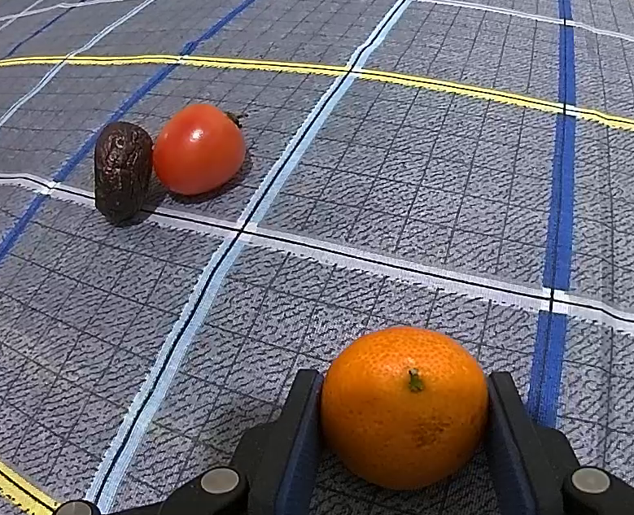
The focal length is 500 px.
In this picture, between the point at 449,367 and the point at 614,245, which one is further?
the point at 614,245

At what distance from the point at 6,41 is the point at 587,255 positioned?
0.483 meters

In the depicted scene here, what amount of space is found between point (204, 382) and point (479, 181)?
0.117 m

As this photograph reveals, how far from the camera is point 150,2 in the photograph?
348 mm

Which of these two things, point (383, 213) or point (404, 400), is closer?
point (404, 400)

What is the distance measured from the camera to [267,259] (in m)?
0.162

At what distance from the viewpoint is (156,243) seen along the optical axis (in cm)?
17.2

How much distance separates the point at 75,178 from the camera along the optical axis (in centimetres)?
20.6

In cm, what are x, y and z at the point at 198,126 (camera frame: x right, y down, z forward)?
(-4.3, -4.5, 16.9)

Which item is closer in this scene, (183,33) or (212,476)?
(212,476)

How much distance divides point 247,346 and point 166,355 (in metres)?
0.026

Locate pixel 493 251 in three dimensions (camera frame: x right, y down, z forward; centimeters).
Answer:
(5.6, -0.2, 15.2)

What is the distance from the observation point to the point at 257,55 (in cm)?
25.4

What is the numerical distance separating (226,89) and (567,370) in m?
0.197

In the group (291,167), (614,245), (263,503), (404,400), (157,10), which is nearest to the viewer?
(263,503)

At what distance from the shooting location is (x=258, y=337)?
14.4 cm

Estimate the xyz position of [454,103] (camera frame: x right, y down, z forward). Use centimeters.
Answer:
(5.9, -6.8, 20.6)

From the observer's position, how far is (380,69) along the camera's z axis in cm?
23.0

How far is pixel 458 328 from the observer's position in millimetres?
137

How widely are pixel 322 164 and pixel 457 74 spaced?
0.292 ft

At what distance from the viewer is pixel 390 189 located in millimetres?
176

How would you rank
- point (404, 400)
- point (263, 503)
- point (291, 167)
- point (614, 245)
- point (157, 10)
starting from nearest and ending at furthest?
point (263, 503) < point (404, 400) < point (614, 245) < point (291, 167) < point (157, 10)

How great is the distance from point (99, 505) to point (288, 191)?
4.83 inches
